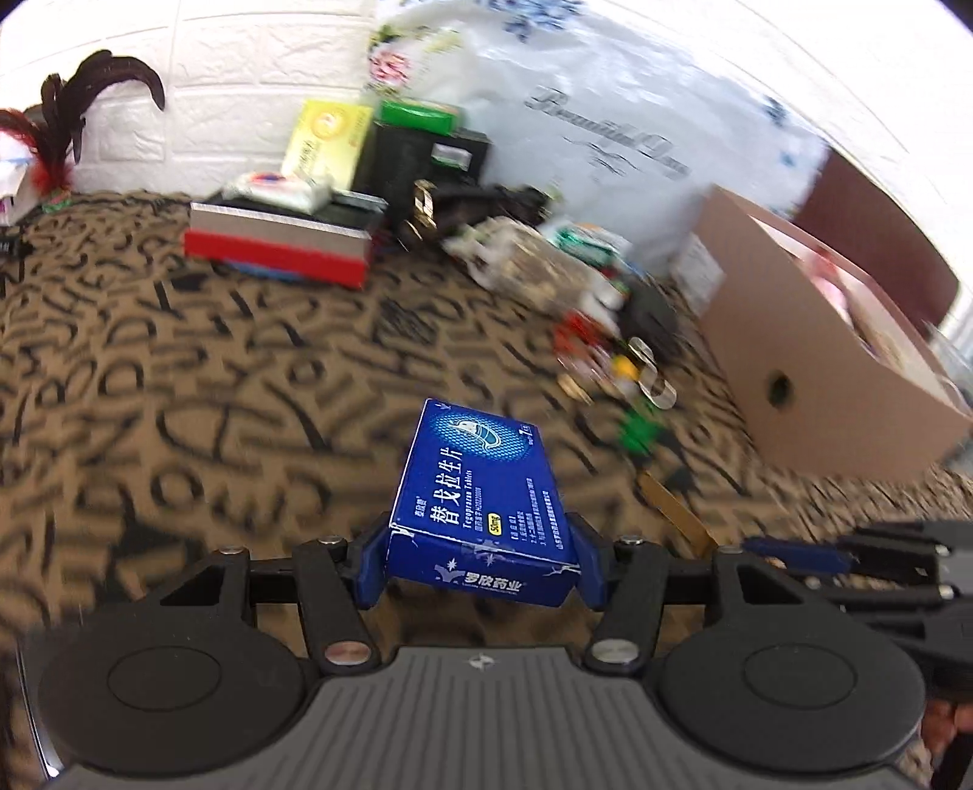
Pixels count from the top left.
Which is nearer to us in this shot, the yellow box at <329, 135> or the blue medicine box at <478, 516>?
Answer: blue medicine box
How wide is the blue medicine box at <478, 516> where the fingers would close on it? [cm] Digits only.
Answer: 5.2
Distance of the blue medicine box at <478, 516> relative to the yellow box at <329, 135>? [cm] Digits only.
Answer: 36.5
